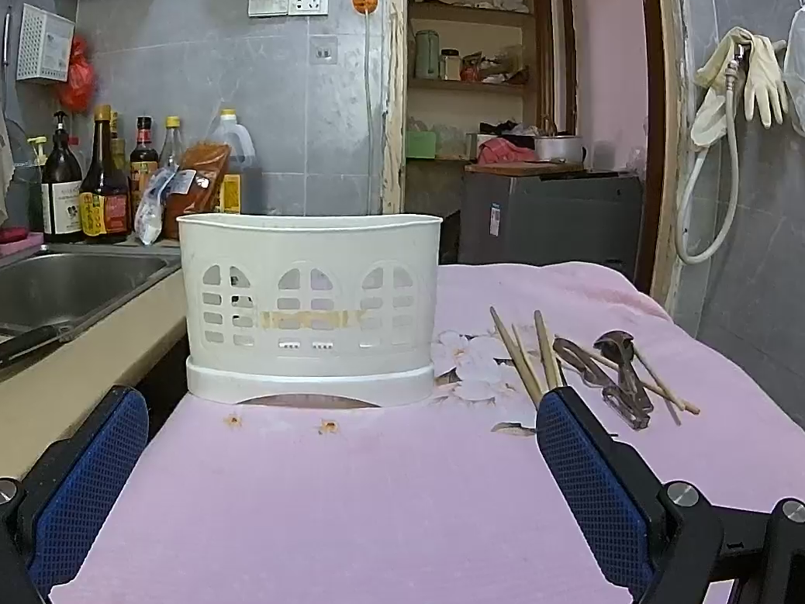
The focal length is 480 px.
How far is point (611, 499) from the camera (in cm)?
6.9
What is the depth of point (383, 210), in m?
1.011
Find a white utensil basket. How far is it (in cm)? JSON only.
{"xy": [298, 305], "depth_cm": 31.3}
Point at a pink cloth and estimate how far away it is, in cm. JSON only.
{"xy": [397, 571], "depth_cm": 17.6}
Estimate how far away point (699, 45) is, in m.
0.842
